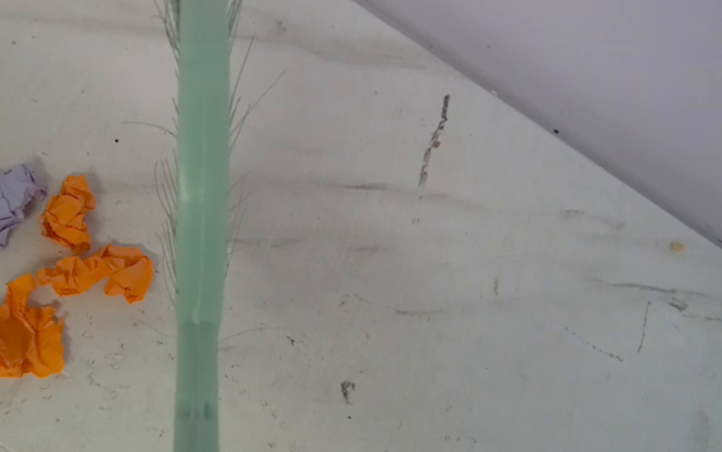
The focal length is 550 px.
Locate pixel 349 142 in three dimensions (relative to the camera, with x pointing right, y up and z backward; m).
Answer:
(-0.010, 0.047, -0.344)

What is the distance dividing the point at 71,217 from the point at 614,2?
33.8cm

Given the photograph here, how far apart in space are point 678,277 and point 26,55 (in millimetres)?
437

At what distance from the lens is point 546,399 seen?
1.189 feet

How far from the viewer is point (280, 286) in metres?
0.292

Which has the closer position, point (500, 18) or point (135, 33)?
point (135, 33)

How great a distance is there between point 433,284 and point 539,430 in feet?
0.307

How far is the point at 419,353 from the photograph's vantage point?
0.326m

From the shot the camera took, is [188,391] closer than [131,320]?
Yes

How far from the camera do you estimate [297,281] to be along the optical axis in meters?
0.298

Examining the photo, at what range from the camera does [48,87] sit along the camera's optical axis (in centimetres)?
25.2

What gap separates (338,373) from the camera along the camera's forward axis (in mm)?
295

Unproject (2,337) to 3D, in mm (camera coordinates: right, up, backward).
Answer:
(-145, -44, -198)

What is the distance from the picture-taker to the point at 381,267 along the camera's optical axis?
1.080 ft

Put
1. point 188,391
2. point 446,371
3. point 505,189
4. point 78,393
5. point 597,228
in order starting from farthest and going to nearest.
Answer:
point 597,228, point 505,189, point 446,371, point 78,393, point 188,391

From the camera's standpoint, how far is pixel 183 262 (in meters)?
0.091

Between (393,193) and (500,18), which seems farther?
(500,18)

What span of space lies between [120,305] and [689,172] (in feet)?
1.360

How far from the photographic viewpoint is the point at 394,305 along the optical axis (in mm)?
327

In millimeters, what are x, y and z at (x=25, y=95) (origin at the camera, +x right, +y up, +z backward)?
(-165, 62, -244)

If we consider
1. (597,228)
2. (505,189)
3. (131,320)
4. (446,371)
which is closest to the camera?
(131,320)

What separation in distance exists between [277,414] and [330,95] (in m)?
0.179

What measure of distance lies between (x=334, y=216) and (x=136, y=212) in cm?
11.3
